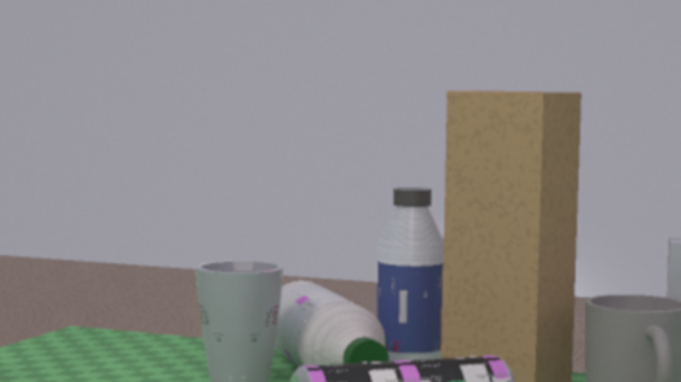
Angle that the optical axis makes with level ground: 5°
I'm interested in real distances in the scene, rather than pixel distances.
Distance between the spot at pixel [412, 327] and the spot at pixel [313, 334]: 0.100 m
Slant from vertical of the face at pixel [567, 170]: 0°
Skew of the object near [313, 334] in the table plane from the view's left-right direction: 71°
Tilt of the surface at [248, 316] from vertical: 7°
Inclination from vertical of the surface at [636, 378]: 1°
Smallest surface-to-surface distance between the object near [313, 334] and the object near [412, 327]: 0.016 m
